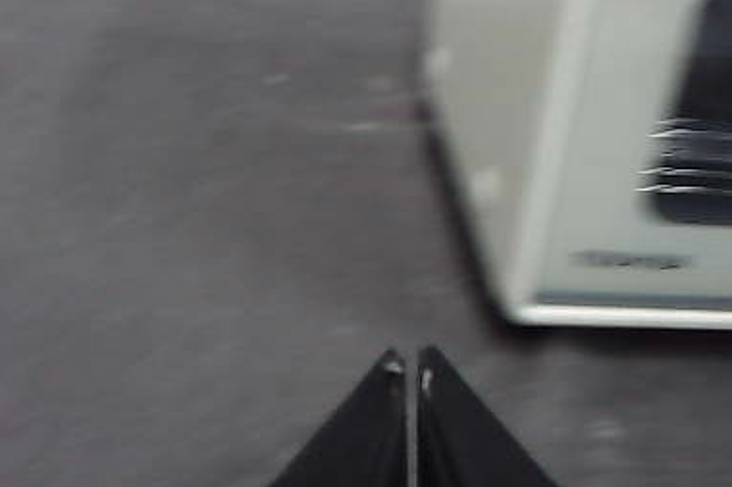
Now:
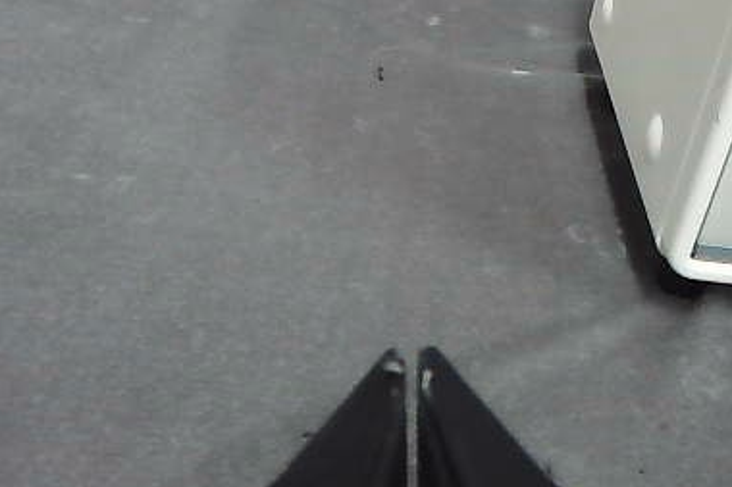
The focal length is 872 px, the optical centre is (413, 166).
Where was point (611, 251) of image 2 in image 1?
[460, 299]
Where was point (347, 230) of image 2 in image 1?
[195, 303]
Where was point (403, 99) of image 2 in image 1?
[248, 162]
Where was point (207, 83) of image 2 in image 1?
[38, 160]
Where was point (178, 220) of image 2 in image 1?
[11, 310]
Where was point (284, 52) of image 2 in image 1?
[121, 122]
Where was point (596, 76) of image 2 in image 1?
[435, 126]
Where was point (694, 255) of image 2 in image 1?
[534, 299]
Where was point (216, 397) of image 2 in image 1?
out of view
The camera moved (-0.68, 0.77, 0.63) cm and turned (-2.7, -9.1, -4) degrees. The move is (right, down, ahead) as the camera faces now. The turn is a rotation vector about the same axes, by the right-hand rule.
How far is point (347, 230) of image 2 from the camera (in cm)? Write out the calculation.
In image 1: (195, 303)
Lens distortion: small
Without the rotation = (195, 303) rotated by (2.7, 9.1, 4) degrees = (331, 248)
Shift in y = 248 - 230 = 18 px
Pixels from centre = 248 - 166 = 82 px
Depth = (focal length * move down - pixels from centre * move ahead) / shift = (872 * 0.77 - 82 * 0.63) / 18 = (671.44 - 51.66) / 18 = 619.78 / 18 = 34.4 cm
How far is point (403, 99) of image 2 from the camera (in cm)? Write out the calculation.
In image 1: (248, 162)
Lens distortion: small
Without the rotation = (248, 162) rotated by (2.7, 9.1, 4) degrees = (390, 115)
Shift in y = 115 - 99 = 16 px
Pixels from centre = 115 - 166 = -51 px
Depth = (focal length * move down - pixels from centre * move ahead) / shift = (872 * 0.77 - (-51) * 0.63) / 16 = (671.44 - (-32.13)) / 16 = 703.57 / 16 = 44.0 cm
